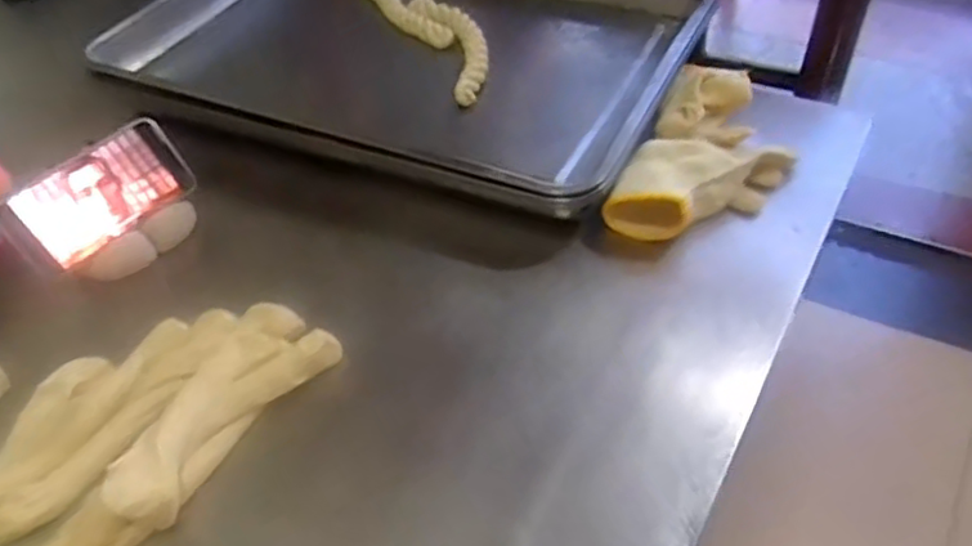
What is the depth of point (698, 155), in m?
0.652
